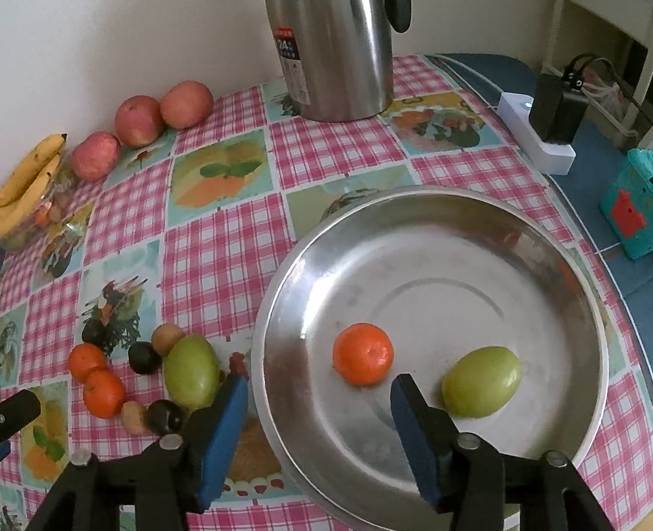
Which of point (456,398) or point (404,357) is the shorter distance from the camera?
Point (456,398)
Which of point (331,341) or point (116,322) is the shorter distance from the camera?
Point (331,341)
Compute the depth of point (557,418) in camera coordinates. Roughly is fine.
15 centimetres
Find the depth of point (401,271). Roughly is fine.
22 centimetres
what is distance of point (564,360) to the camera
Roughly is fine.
17 centimetres
